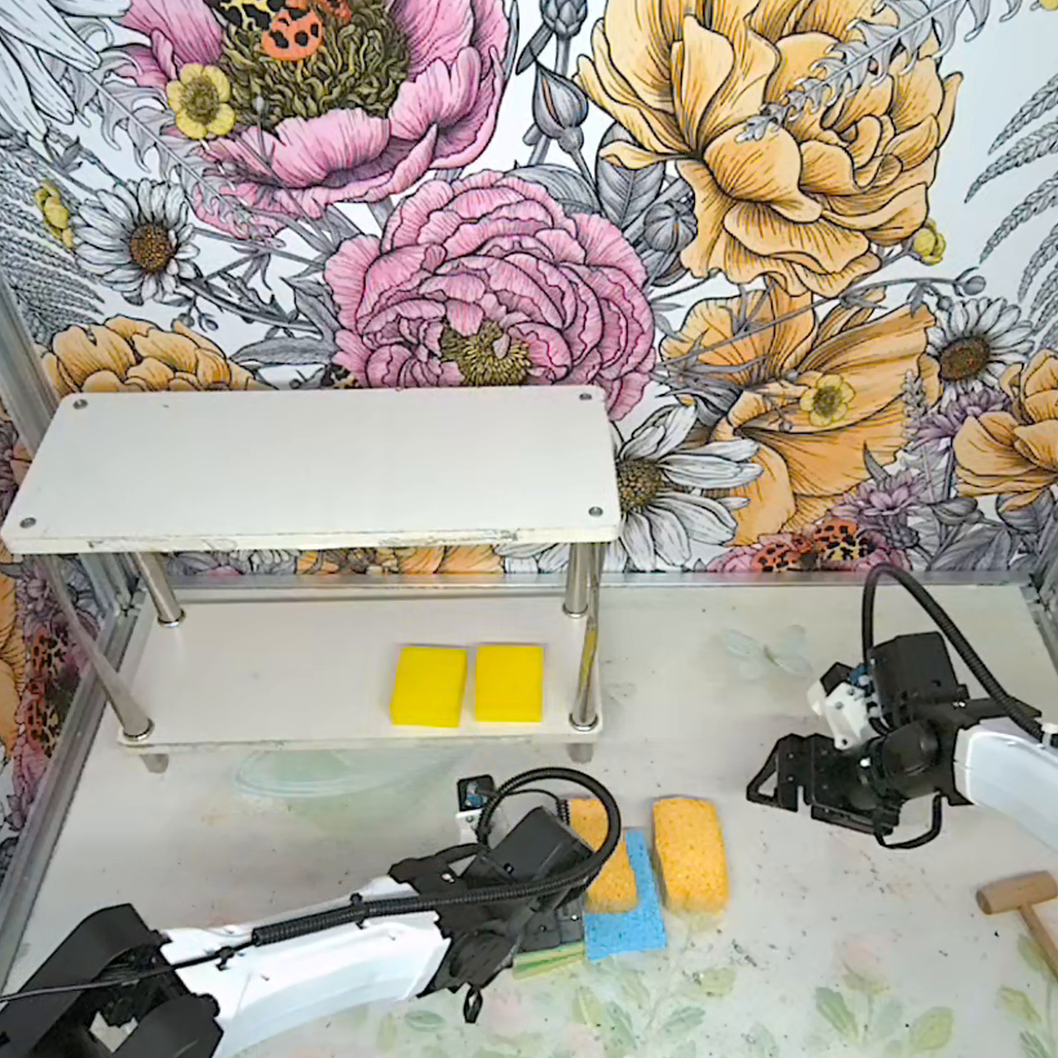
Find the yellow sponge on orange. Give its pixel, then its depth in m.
(428, 680), 1.042 m
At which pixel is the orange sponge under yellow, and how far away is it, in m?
(689, 832), 0.977 m
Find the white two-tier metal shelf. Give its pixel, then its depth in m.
(222, 565), 1.281 m
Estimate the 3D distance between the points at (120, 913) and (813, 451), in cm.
91.8
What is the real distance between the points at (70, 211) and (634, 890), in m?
0.834
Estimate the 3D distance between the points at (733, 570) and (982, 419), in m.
0.342
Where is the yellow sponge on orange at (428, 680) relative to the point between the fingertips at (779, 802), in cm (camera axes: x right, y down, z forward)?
-35.3, -11.9, 8.6
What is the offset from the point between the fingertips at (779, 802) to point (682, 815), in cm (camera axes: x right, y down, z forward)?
-9.0, 1.8, 3.5
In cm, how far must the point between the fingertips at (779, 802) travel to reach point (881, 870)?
13.3
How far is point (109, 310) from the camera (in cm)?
101.1
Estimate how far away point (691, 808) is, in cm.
99.7
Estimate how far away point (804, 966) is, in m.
0.927
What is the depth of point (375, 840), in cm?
101.2
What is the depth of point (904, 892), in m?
0.968
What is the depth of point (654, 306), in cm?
101.1
